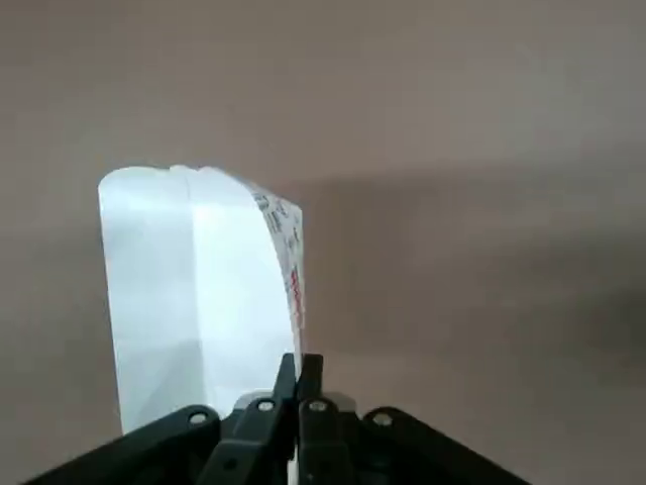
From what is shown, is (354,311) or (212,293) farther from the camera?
(354,311)

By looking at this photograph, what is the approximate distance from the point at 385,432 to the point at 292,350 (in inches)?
2.72

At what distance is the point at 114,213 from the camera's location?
0.157 meters

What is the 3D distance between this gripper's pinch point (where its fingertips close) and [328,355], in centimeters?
18.3

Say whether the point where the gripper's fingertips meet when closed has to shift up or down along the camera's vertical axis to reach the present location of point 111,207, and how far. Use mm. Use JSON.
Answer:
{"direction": "up", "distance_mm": 67}

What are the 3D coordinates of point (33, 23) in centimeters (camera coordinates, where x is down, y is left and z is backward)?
(-17.3, 22.4, -30.0)

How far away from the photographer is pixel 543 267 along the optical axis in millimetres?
312

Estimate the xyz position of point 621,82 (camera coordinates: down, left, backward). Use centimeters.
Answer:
(-12.3, -21.9, -28.8)

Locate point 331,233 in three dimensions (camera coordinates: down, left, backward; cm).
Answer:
(-1.1, -0.5, -31.7)

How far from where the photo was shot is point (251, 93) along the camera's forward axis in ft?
0.989

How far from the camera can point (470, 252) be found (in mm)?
314

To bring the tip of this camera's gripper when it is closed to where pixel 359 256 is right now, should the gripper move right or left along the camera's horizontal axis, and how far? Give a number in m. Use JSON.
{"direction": "right", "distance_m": 0.037}

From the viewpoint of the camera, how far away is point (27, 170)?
32.0cm

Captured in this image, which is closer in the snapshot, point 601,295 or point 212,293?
point 212,293

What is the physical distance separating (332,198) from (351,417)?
0.722ft

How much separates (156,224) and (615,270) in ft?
1.104

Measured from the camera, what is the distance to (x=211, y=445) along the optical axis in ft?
0.328

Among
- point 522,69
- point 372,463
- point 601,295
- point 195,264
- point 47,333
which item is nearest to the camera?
point 372,463

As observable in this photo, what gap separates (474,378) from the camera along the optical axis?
0.331 m

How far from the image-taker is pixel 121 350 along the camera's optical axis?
16.8cm

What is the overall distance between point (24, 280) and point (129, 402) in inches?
9.83

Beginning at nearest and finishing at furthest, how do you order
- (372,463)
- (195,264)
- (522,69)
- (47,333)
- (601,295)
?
(372,463), (195,264), (522,69), (601,295), (47,333)

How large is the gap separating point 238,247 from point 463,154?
0.211m

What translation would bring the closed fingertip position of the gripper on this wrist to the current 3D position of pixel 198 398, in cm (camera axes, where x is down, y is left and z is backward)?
(1.6, 4.8, -1.6)

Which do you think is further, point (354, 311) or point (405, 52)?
point (354, 311)

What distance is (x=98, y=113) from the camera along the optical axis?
1.015 feet

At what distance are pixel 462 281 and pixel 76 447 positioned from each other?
1.250ft
